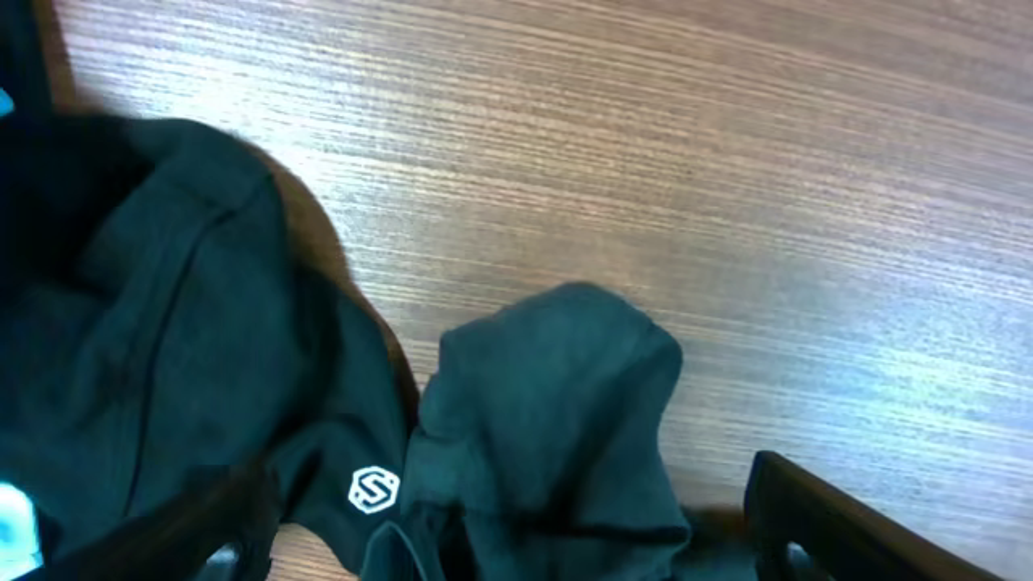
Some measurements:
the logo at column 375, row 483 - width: 17 millimetres
